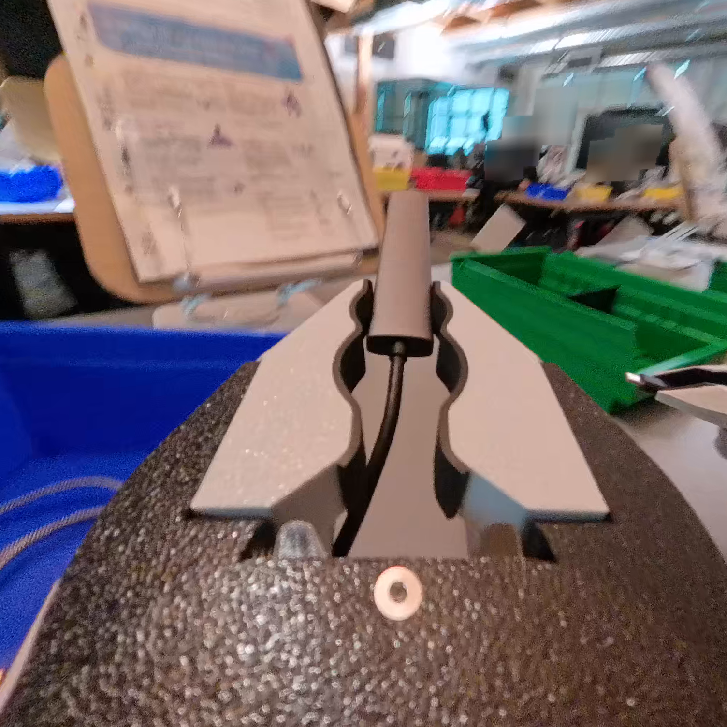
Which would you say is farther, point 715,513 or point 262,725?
point 715,513

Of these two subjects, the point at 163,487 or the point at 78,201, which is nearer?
the point at 163,487

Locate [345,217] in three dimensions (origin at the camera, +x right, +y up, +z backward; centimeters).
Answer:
(-2.1, 19.5, -49.6)

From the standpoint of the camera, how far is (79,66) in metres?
0.36

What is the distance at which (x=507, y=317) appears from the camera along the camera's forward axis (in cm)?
46.7

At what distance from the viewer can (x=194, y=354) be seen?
30.3cm

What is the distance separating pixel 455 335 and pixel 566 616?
0.07 m

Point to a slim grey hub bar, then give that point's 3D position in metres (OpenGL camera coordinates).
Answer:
(401, 249), at (0.016, 0.046, -0.150)

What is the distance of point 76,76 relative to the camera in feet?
1.17

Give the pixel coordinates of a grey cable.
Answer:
(22, 541)

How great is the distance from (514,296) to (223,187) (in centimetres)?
34.8

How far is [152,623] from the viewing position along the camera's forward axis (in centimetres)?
5.4

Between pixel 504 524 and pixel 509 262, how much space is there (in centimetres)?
60.3

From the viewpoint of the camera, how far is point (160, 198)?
38.8cm

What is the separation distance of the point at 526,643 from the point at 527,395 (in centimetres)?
4.8

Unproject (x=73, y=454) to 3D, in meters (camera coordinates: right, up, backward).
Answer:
(-0.219, -0.066, -0.332)

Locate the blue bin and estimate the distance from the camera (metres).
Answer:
(63, 414), 0.319 metres

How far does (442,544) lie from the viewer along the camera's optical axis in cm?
26.3

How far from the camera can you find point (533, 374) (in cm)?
8.9
